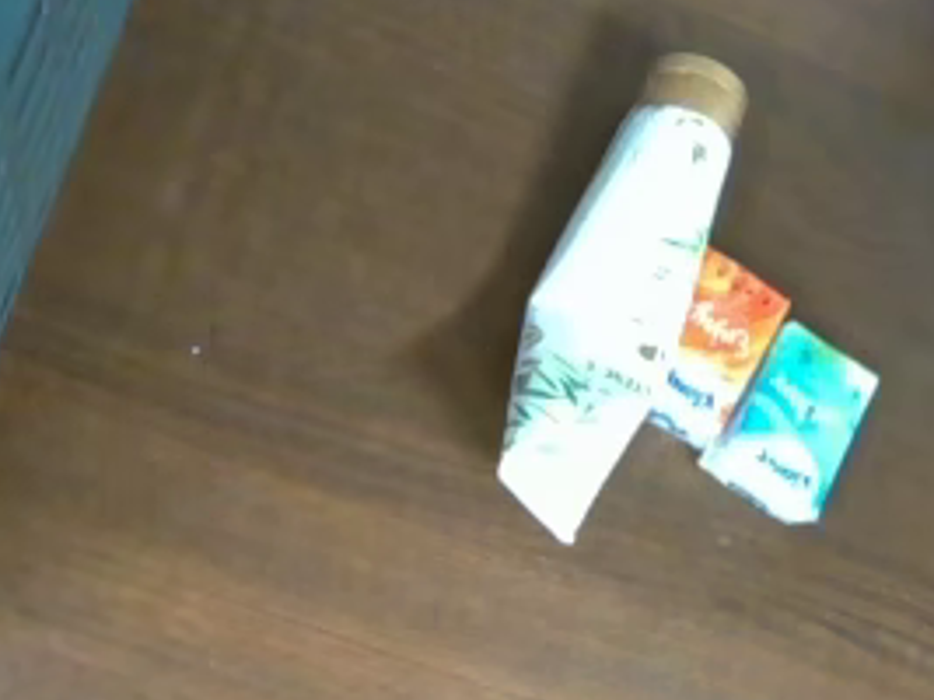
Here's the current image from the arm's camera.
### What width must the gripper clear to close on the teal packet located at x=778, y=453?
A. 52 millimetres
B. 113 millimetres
A

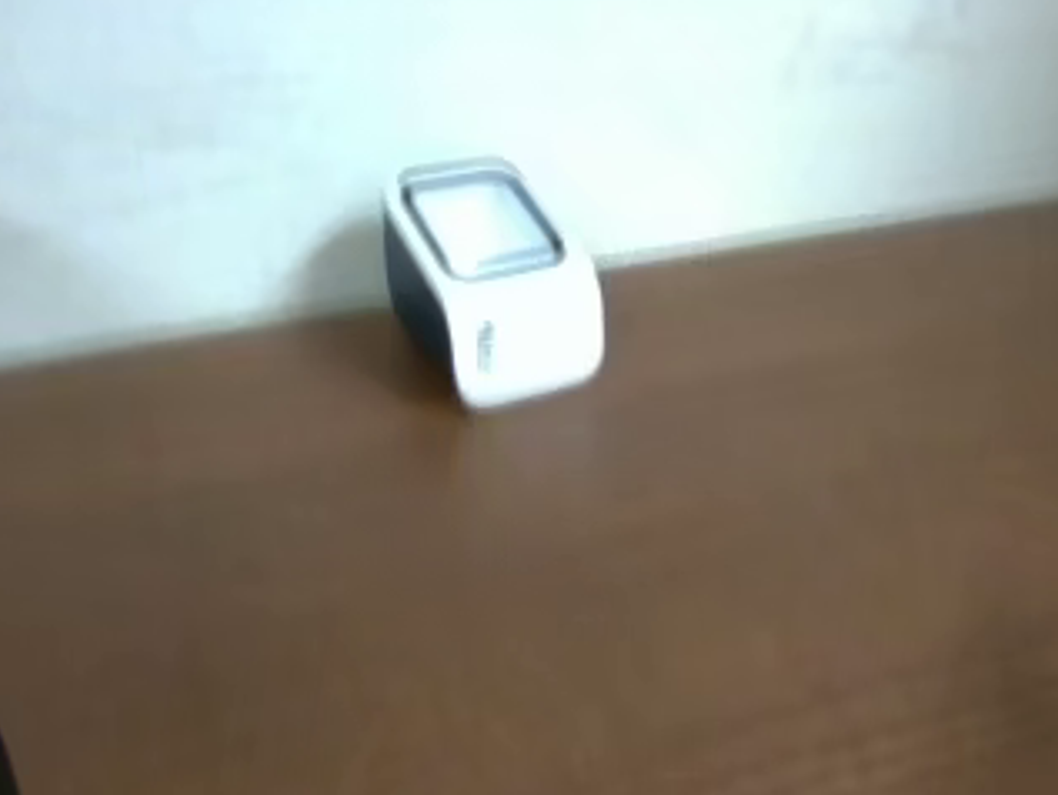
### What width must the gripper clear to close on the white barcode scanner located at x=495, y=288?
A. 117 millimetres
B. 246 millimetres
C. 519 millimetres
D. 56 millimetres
A

